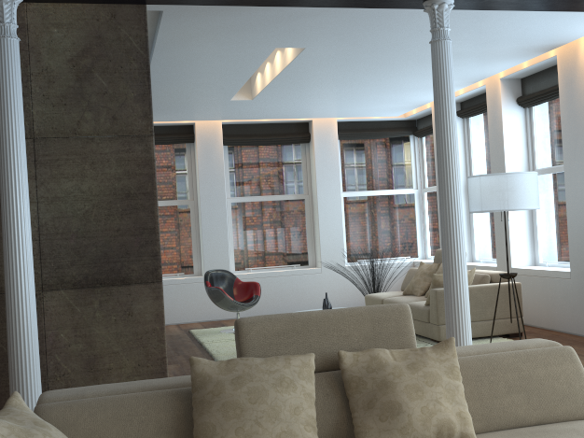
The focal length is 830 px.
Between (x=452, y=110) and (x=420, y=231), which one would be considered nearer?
(x=452, y=110)

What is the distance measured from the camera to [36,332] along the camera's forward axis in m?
5.31

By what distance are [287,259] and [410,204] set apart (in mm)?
2263

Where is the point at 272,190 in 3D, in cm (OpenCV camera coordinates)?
(-30, -46, 1320)

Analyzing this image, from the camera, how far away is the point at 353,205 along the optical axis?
13.4 metres

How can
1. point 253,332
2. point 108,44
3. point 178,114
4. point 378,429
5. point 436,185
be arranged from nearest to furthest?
1. point 378,429
2. point 253,332
3. point 108,44
4. point 178,114
5. point 436,185

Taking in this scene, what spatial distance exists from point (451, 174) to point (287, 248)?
745cm

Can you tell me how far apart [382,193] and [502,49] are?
5.49 meters

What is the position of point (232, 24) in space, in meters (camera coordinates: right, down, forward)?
(-0.48, -1.58, 6.79)

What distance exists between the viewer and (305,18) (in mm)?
6677

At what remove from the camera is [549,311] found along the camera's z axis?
9.15m

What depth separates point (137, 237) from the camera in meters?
5.70

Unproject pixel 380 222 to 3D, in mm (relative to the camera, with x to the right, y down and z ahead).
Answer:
(1450, 61, 13524)

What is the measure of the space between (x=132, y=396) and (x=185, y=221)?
960cm

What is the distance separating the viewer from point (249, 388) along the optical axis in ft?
10.6

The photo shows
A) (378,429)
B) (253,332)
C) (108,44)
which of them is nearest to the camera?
(378,429)

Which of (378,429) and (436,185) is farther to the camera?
(436,185)

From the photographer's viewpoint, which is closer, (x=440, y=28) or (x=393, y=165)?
(x=440, y=28)

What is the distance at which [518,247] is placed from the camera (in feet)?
32.9

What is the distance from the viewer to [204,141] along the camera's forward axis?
1262 centimetres

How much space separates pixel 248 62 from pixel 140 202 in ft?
9.94

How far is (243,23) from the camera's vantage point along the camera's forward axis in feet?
22.2

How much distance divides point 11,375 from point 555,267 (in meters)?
6.41
